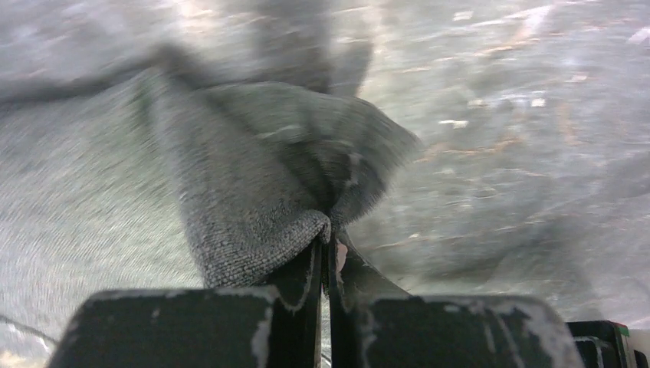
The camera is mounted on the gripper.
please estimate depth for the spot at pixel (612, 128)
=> Measured from the camera, the spot at pixel (612, 128) is 14.7 centimeters away.
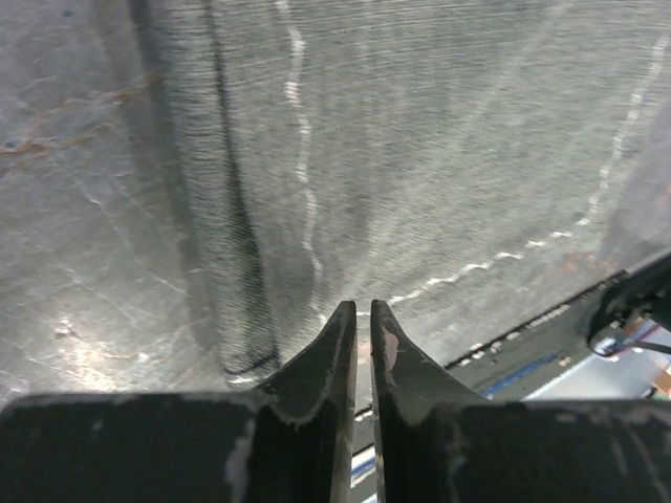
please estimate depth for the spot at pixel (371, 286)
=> Measured from the camera, the spot at pixel (371, 286) is 20.2 centimeters away.
